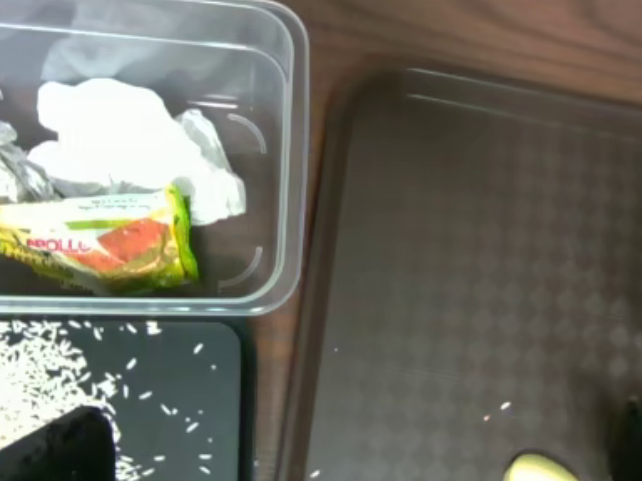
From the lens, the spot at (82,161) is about 285 mm away.
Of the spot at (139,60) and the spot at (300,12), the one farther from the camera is the spot at (300,12).
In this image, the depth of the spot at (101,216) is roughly 267 mm.
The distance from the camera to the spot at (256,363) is 304 mm.
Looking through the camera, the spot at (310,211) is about 317 mm away.
